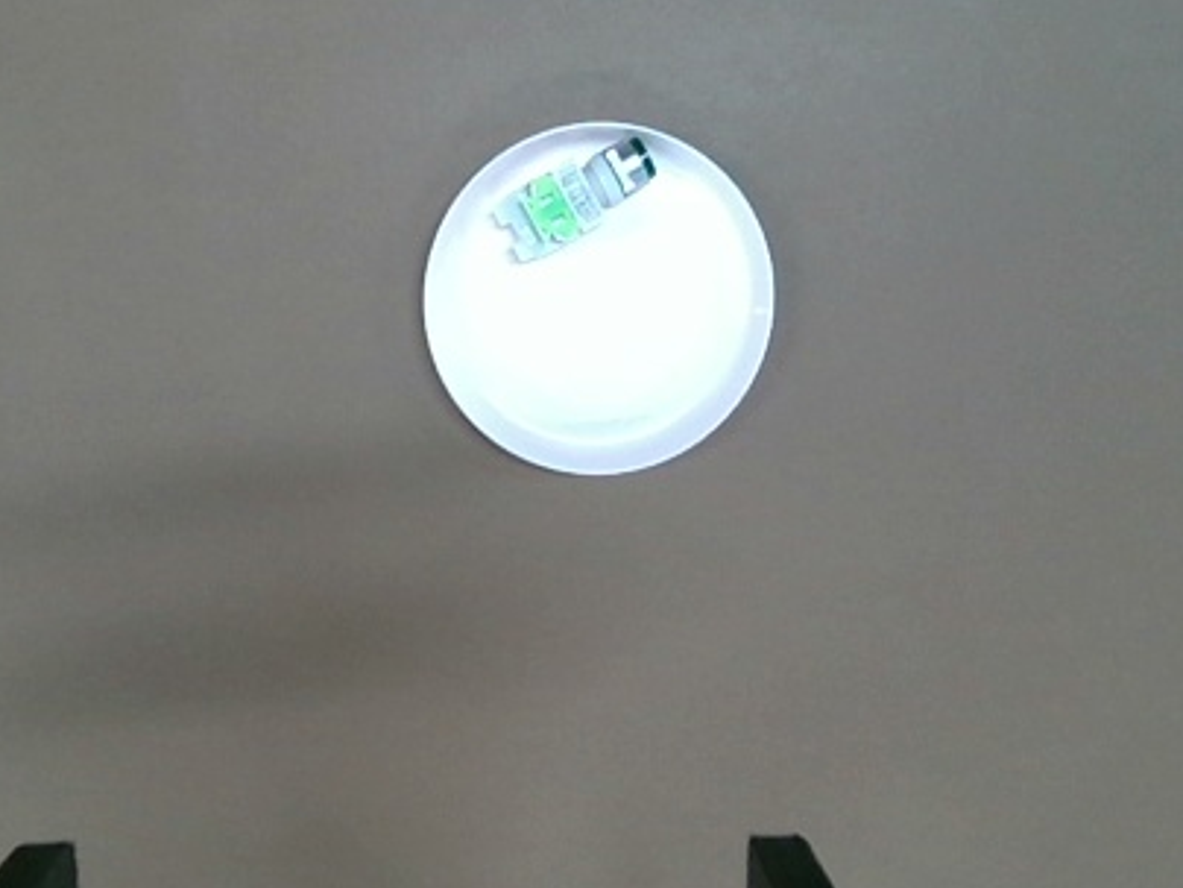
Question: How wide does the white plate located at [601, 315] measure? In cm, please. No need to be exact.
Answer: Close to 19 centimetres.

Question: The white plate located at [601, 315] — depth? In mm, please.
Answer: Around 613 millimetres.

